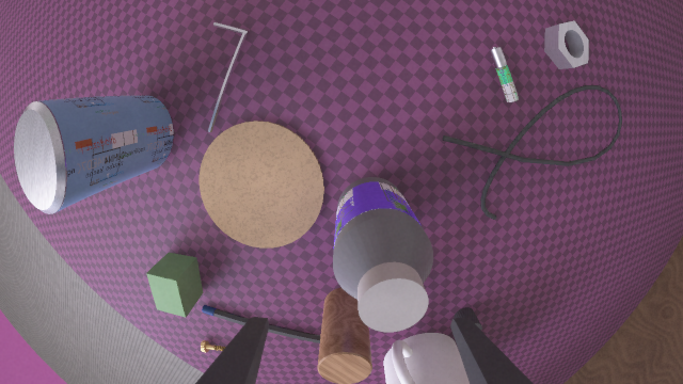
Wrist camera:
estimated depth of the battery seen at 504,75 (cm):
18
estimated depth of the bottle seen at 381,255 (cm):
13
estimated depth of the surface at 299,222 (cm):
23
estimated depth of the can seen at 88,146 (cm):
11
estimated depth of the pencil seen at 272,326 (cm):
26
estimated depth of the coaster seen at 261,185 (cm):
22
